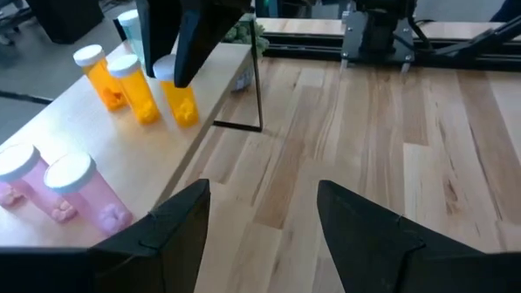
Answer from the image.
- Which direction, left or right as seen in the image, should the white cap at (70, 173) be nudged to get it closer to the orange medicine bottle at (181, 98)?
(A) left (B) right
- B
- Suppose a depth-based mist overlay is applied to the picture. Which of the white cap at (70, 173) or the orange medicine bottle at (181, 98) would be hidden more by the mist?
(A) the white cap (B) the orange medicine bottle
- B
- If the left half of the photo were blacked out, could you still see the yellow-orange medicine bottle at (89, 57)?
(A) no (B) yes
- A
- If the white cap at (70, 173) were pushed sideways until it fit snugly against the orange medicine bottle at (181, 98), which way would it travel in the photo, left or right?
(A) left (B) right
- B
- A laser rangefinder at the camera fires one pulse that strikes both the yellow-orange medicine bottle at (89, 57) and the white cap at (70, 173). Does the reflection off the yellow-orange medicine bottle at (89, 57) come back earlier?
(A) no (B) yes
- A
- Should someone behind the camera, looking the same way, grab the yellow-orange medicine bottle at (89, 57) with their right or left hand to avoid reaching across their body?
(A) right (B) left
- B
